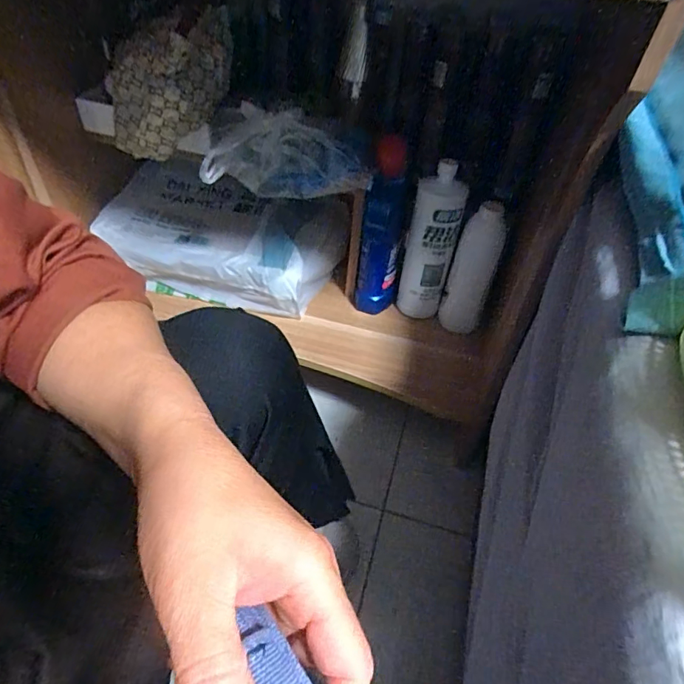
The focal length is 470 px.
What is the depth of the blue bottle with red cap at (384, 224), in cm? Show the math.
Edge pixels: (392, 134), (373, 314)
Physical size ≈ 28.9 cm
Size in the image = √((392 − 373)² + (314 − 134)²) = 181 px
Depth = focal length × physical size / size in the image = 470 × 28.9 / 181 = 75.0 cm
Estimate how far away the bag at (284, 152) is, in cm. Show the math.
Edge pixels: (199, 167), (371, 175)
Physical size ≈ 23.9 cm
Size in the image = √((371 − 199)² + (175 − 167)²) = 172 px
Depth = focal length × physical size / size in the image = 470 × 23.9 / 172 = 65.3 cm
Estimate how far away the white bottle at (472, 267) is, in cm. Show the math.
Edge pixels: (495, 200), (452, 332)
Physical size ≈ 22.0 cm
Size in the image = √((495 − 452)² + (332 − 200)²) = 139 px
Depth = focal length × physical size / size in the image = 470 × 22.0 / 139 = 74.4 cm
